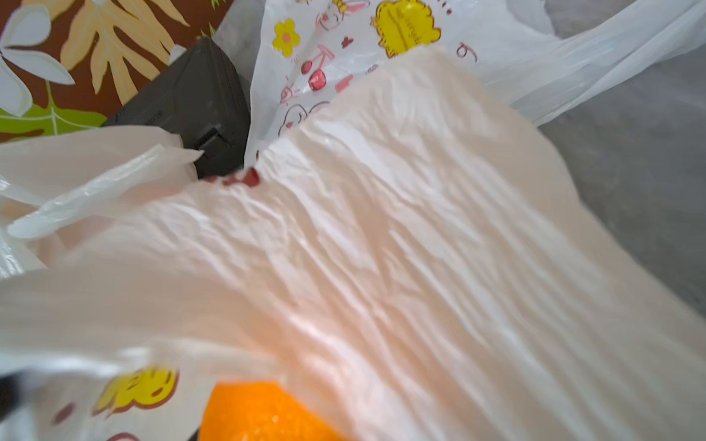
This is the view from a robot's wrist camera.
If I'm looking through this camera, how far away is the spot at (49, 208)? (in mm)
211 millimeters.

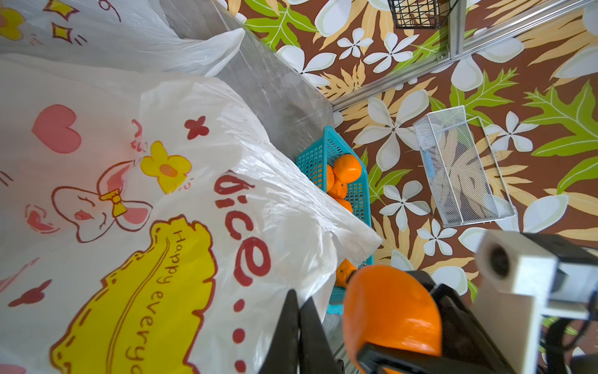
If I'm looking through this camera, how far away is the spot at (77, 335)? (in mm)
113 millimeters.

